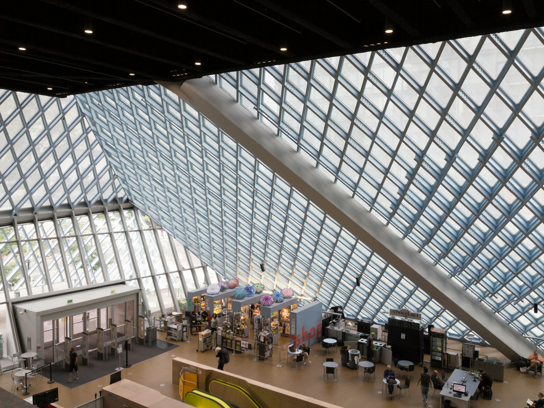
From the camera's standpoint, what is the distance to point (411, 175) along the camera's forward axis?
59.1ft

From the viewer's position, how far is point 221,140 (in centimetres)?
2372

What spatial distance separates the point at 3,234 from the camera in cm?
2812

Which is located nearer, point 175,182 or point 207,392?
point 207,392

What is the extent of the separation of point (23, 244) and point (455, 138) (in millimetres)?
27289

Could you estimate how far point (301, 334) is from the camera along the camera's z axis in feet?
91.2

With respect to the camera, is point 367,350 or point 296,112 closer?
point 296,112

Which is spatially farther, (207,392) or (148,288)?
(148,288)

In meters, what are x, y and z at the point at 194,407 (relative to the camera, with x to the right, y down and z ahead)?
(-2.54, 6.67, 14.09)

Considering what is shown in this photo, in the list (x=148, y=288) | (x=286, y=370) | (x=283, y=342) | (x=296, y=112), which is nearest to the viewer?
(x=296, y=112)

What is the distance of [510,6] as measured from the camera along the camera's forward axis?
818 cm

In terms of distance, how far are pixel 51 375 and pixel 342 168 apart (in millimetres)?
18182

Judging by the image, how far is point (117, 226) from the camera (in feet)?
116

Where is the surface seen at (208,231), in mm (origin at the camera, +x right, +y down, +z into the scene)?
(-5111, 2201, 34802)

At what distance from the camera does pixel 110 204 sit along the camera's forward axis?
35692 millimetres

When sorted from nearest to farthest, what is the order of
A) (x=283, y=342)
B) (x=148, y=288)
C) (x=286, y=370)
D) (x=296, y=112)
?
(x=296, y=112) < (x=286, y=370) < (x=283, y=342) < (x=148, y=288)

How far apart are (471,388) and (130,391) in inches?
586

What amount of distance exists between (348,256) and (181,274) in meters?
16.8

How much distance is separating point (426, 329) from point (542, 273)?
9.53 meters

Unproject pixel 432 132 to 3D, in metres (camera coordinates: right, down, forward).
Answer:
(5.90, -2.65, 15.65)

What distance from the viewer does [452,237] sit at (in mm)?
20294

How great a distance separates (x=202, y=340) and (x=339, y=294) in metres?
10.8

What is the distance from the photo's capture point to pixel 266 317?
1200 inches
